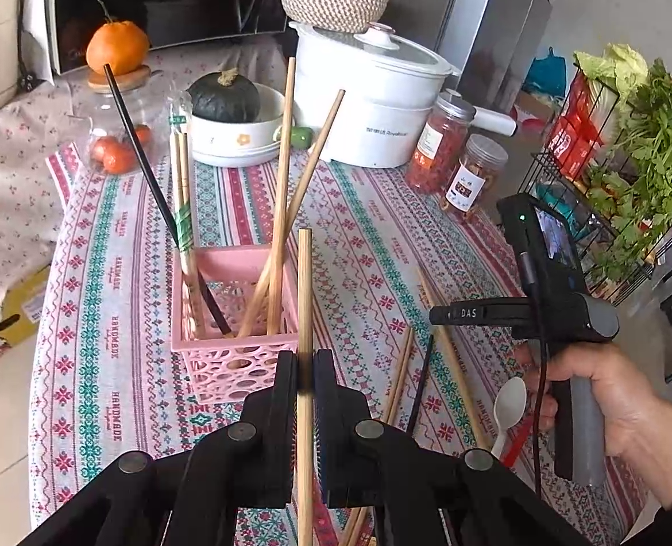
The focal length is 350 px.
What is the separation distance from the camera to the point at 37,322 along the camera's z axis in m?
0.494

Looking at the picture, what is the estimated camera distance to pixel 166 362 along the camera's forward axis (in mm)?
259

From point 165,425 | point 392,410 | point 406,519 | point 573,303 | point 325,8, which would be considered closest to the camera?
point 406,519

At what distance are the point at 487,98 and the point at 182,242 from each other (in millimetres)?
1044

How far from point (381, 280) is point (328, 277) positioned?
0.191ft

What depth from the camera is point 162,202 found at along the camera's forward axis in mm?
196

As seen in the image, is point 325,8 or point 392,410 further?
point 325,8

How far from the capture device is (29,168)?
1.276 ft

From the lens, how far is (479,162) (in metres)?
0.416

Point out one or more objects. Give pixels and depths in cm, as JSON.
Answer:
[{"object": "white plastic spoon", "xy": [512, 412], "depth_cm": 29.6}, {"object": "patterned tablecloth", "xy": [122, 296], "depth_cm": 28.3}, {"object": "pink perforated basket", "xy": [234, 372], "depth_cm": 21.7}, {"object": "black chopstick", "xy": [145, 170], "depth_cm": 18.6}, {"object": "pale bamboo chopstick", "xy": [304, 320], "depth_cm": 13.4}]

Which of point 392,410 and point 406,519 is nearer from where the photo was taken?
point 406,519

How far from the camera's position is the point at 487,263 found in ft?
1.455

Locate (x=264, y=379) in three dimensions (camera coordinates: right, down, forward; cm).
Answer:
(-4.9, 7.4, 23.5)

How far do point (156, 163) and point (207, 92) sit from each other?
121 mm

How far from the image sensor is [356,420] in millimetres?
84

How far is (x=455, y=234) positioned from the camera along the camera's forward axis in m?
0.471

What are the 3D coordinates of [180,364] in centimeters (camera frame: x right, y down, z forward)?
(-12.7, 7.5, 26.3)

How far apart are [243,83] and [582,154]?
54.0cm
